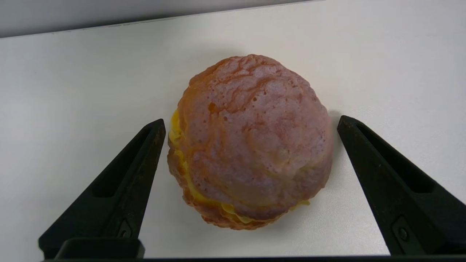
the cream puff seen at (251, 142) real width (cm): 6.9
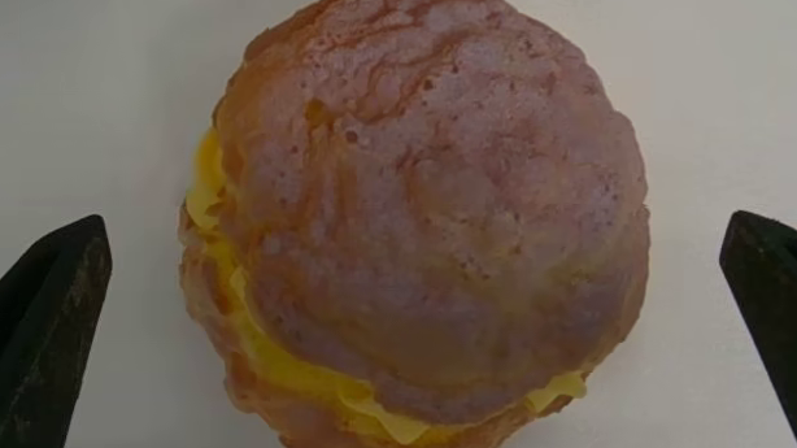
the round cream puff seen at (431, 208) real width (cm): 7.1
